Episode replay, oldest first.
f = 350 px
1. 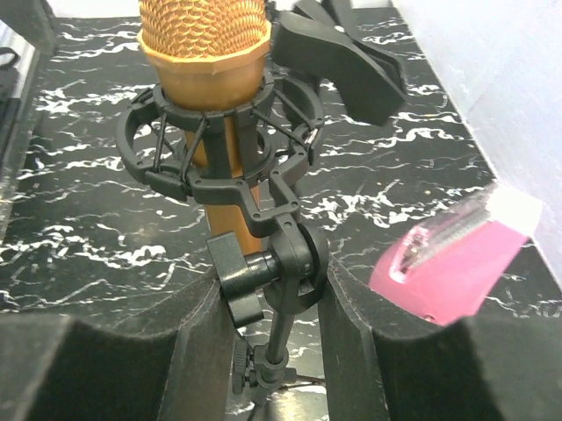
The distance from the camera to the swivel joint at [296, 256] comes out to 10.4cm.
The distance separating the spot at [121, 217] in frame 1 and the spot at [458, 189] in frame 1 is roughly 48.4cm.
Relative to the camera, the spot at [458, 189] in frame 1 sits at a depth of 51.3cm.
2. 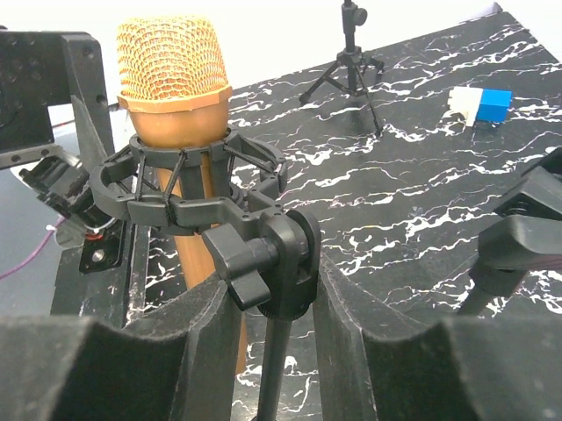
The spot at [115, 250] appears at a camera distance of 54.2cm.
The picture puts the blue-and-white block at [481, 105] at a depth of 49.9cm.
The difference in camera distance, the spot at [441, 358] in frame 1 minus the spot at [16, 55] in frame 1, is -56.4cm.
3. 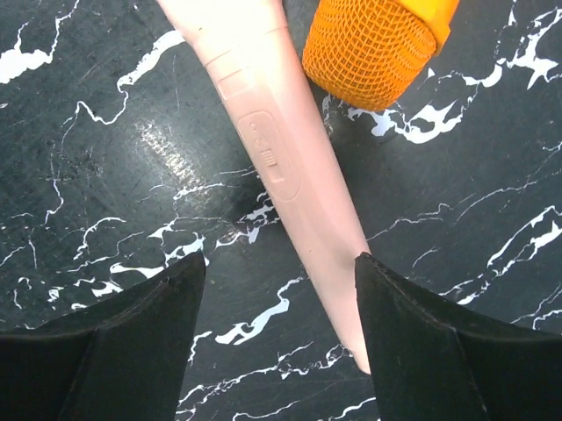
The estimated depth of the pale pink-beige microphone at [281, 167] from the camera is 13.7cm.
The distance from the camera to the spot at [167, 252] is 18.9cm.
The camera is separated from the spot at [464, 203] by 17.6cm.
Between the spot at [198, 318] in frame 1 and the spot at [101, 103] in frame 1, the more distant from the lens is the spot at [101, 103] in frame 1.
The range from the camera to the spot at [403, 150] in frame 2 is 52.4cm.
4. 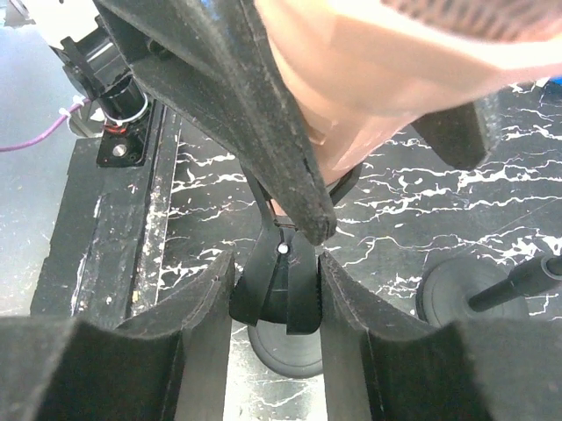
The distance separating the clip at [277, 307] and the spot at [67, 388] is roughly 9.4cm.
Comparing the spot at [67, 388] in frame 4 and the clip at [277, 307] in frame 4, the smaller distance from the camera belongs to the spot at [67, 388] in frame 4.
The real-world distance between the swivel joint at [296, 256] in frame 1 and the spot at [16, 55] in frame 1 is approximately 74.9cm.
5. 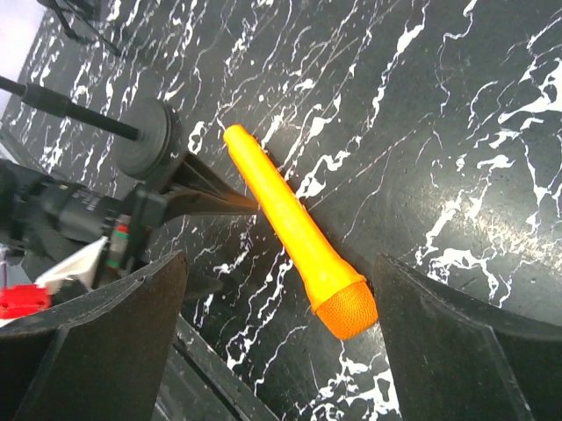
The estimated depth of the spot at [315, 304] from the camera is 26.3cm.
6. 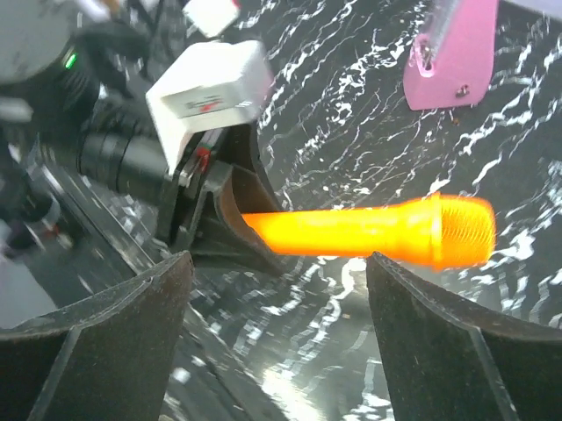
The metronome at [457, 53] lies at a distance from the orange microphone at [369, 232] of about 34.7cm.
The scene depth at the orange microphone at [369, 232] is 22.1cm.
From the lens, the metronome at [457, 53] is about 43.4cm away.
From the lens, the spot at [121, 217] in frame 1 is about 45.8cm away.
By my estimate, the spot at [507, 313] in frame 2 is 37.6cm from the camera.
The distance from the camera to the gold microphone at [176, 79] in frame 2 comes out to 13.0cm.
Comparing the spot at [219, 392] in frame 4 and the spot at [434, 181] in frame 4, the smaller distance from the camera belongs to the spot at [219, 392] in frame 4.
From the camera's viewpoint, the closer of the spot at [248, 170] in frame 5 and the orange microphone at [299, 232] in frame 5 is the orange microphone at [299, 232] in frame 5.
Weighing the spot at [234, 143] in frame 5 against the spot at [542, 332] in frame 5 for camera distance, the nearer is the spot at [542, 332] in frame 5.
